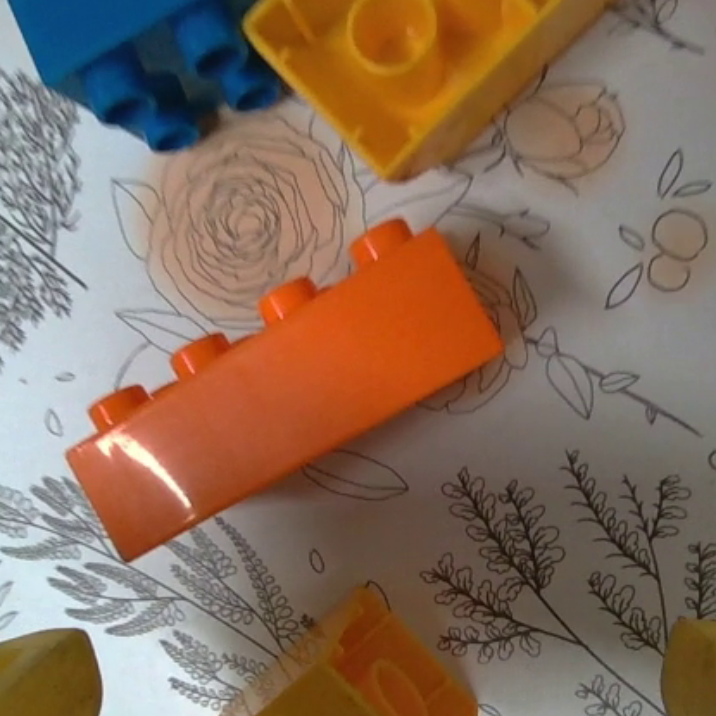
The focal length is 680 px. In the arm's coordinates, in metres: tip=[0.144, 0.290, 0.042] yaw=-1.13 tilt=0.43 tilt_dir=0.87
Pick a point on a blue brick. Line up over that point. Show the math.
Blue brick: at (150, 56)
Going straight down, the gripper lands at: (410, 584)
Offset right in the image ≈ -0.033 m
Offset up in the image ≈ 0.086 m
Image right, in the arm's axes = (cos(yaw), sin(yaw)) = (cos(-1.13), sin(-1.13)) = (0.427, -0.904)
Image up, in the arm's axes = (-sin(yaw), cos(yaw)) = (0.904, 0.427)
Move = offset right · image right + offset up · image up = -0.033 · (0.427, -0.904) + 0.086 · (0.904, 0.427) = (0.064, 0.067) m
Goal = tip + move = (0.144, 0.290) + (0.064, 0.067) = (0.208, 0.357) m
Length of the move = √(0.064² + 0.067²) = 0.093 m
Already lined up (within 0.02 m)? 0.093 ≥ 0.02, so no
